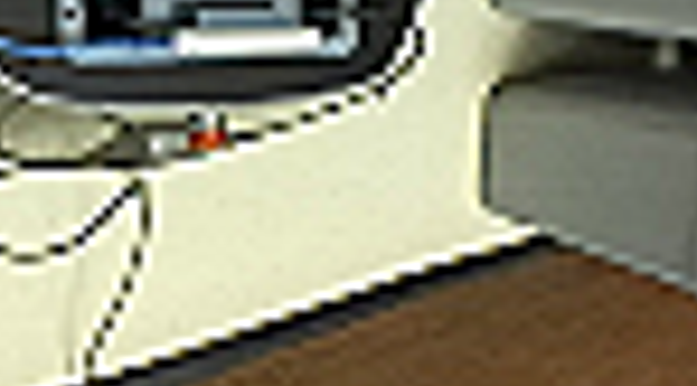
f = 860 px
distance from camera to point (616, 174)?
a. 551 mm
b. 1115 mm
b. 1115 mm
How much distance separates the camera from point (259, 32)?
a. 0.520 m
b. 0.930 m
a. 0.520 m
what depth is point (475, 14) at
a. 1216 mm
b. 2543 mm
a. 1216 mm
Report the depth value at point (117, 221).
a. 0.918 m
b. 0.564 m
a. 0.918 m
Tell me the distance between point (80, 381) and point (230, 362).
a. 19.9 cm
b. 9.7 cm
a. 19.9 cm
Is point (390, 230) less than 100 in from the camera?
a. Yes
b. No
a. Yes
